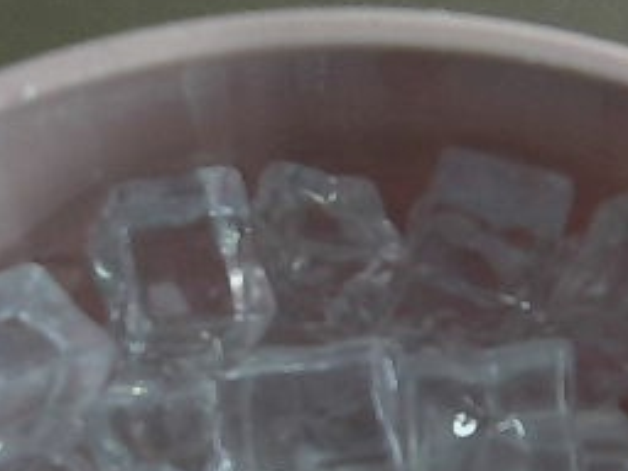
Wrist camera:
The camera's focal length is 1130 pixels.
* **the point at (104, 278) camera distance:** 0.166 meters
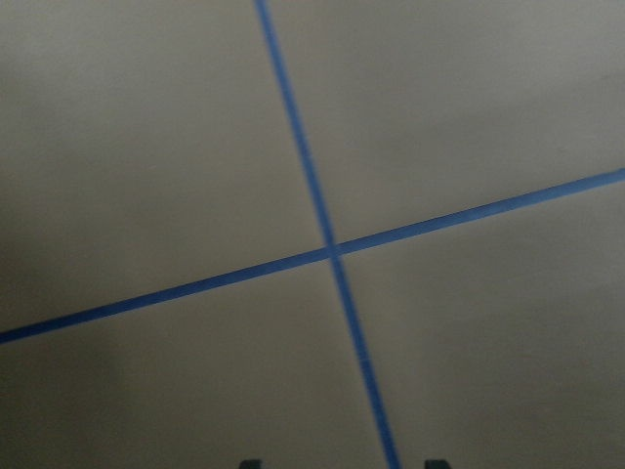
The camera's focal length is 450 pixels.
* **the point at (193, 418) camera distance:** 0.382 meters
